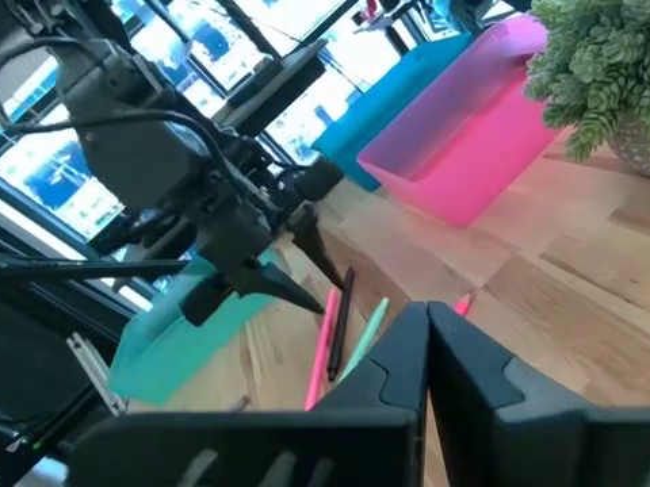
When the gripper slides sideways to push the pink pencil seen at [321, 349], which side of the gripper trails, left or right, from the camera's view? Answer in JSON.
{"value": "right"}
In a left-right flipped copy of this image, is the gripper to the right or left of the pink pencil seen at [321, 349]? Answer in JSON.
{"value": "left"}
